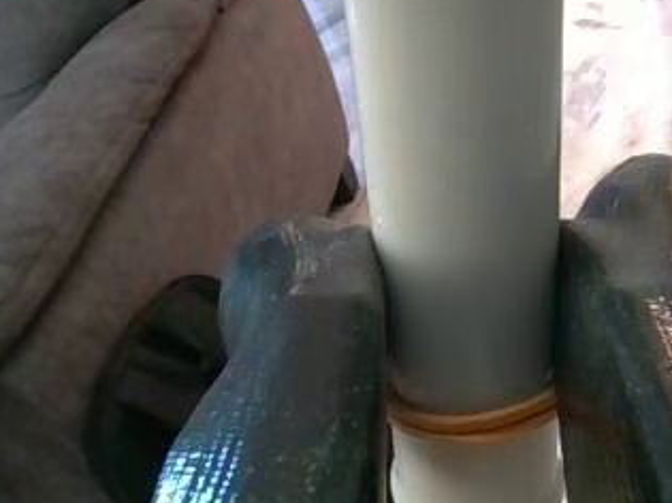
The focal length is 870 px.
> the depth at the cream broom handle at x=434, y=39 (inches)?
2.9 in
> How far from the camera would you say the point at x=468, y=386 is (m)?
0.093 m
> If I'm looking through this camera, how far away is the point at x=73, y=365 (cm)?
87.9 cm
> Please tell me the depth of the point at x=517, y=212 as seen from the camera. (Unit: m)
0.086 m
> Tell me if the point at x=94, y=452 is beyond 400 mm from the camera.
yes
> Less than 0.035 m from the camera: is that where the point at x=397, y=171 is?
no
